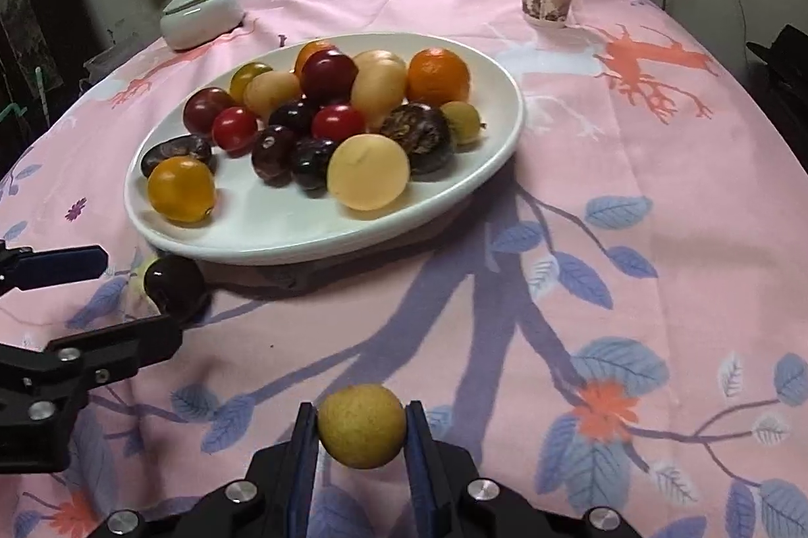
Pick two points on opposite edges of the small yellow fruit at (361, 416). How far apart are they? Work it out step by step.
Actual span ≈ 2.4 cm
Endpoints: (358, 384), (366, 469)
Apparent span = sqrt((366 - 358)^2 + (469 - 384)^2) = 85 px
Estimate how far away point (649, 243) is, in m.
0.162
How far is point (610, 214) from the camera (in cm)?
17.3
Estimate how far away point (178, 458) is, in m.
0.146
